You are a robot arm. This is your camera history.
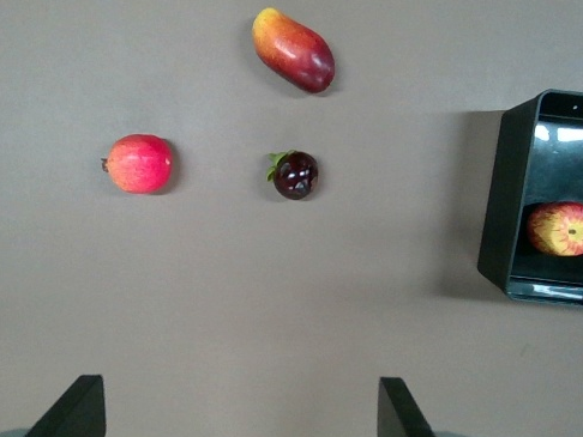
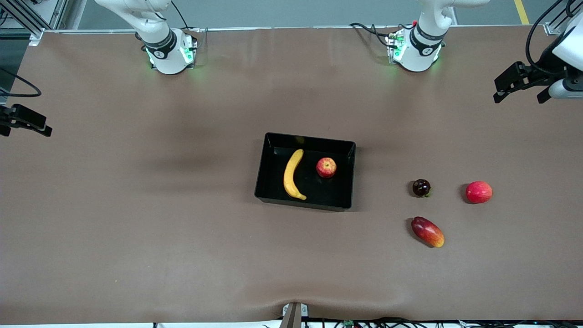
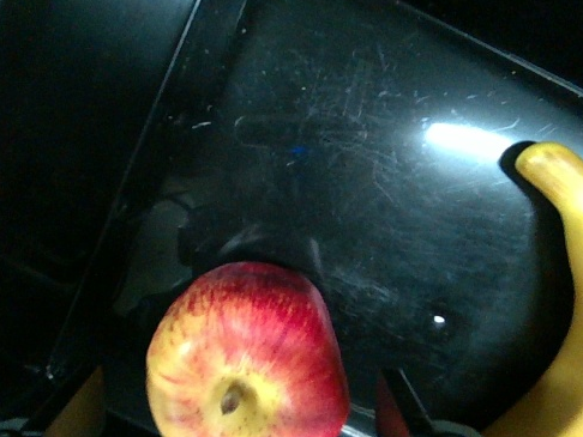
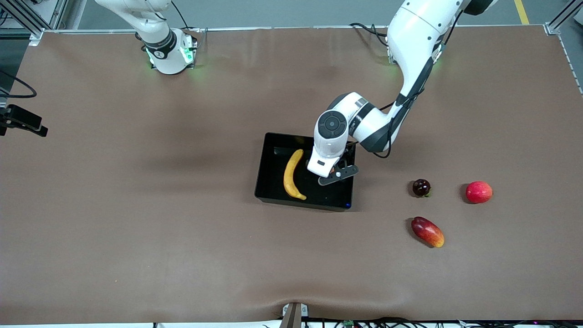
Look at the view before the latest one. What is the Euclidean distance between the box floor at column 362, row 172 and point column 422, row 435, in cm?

10.7

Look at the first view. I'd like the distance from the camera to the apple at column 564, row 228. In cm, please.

57.9

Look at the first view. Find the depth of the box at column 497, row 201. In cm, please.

61.0

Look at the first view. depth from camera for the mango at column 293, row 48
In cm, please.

55.7

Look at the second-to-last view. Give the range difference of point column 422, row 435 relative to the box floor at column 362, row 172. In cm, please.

-7.9

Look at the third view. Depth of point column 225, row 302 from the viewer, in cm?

14.4

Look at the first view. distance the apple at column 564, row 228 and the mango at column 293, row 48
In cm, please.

39.6

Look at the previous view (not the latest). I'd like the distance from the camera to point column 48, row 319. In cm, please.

19.2

